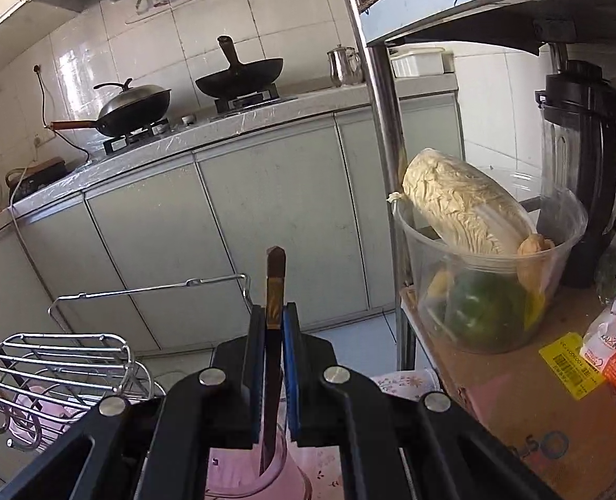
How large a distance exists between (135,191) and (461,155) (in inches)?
38.17

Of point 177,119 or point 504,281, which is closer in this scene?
point 504,281

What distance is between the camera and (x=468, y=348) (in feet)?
1.088

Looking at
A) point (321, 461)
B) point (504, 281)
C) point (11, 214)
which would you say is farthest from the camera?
point (11, 214)

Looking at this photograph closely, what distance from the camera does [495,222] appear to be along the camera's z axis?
1.075 ft

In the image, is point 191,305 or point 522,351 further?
point 191,305

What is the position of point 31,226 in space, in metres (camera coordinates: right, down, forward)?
(-0.952, -0.068, 0.820)

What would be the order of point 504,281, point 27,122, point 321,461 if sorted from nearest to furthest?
point 321,461 → point 504,281 → point 27,122

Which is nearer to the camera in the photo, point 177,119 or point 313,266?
point 313,266

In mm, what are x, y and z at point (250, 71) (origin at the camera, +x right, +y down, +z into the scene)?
(-167, -547, 872)

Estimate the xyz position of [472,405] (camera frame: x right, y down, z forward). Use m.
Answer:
(0.172, 0.160, 0.276)

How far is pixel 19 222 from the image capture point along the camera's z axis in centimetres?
80.3

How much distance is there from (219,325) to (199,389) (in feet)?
3.497

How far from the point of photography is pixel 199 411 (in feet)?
0.211

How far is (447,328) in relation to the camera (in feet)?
1.173

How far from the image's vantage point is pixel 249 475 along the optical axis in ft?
0.478

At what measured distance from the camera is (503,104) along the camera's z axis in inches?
23.91

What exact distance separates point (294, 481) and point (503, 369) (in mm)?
254

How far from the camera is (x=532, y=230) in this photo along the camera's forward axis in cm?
31.7

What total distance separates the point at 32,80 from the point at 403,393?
190.7 centimetres

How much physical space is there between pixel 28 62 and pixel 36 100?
0.757 ft

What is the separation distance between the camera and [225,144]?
2.628 feet

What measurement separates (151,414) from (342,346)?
105.2 cm
